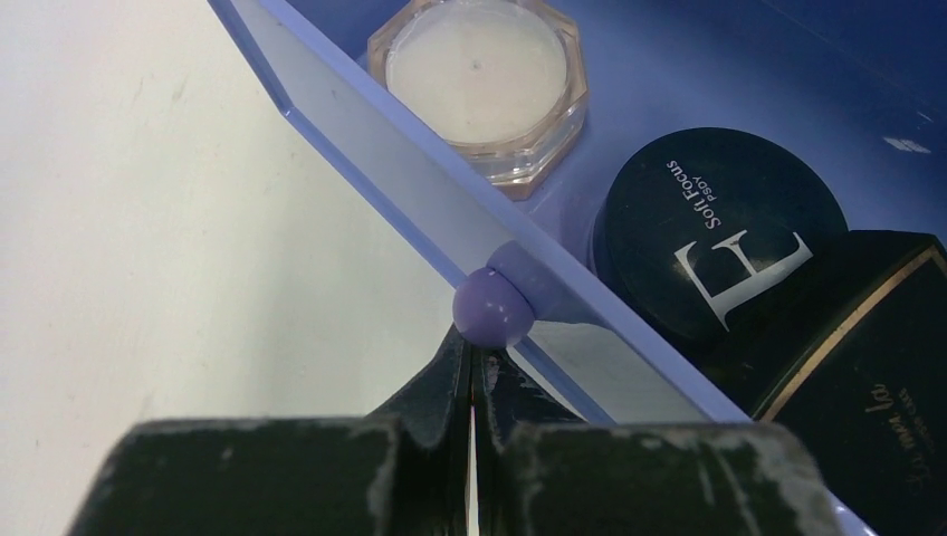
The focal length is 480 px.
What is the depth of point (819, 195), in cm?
12.7
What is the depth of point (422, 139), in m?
0.096
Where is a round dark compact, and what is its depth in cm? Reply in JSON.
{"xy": [721, 212], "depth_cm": 12.7}
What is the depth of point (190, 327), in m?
0.231
